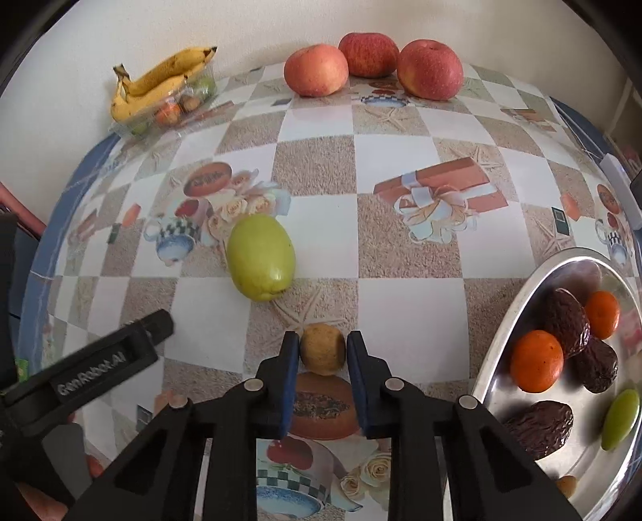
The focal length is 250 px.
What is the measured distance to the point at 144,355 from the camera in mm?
81

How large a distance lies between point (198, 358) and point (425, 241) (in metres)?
0.166

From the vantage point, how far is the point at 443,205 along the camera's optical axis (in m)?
0.151

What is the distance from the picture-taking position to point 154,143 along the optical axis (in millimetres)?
257

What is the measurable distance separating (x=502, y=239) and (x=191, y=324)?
22.4 cm

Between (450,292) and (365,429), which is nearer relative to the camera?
(365,429)

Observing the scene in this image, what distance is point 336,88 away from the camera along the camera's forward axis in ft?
0.701

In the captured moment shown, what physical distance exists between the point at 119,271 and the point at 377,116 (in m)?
0.289

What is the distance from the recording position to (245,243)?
0.410 ft

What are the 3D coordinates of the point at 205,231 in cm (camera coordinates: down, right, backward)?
(-3.5, -8.9, -17.7)

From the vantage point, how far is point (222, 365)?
13.9 centimetres

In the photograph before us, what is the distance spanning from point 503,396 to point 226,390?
6.66 inches

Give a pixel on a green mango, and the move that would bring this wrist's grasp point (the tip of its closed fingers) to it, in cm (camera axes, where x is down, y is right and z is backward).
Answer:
(261, 257), offset (-4.6, -3.1, 0.7)

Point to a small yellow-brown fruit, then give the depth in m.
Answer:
(323, 348), 0.118 m

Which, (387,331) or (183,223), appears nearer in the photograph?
(387,331)

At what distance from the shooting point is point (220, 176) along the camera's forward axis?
19.4 centimetres

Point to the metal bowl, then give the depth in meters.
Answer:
(502, 333), 0.090 meters

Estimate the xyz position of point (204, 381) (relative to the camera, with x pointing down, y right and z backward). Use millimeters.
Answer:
(68, -74, -136)

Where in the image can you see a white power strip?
(620, 188)

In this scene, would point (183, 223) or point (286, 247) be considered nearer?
point (286, 247)

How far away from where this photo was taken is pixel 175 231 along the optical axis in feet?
0.601
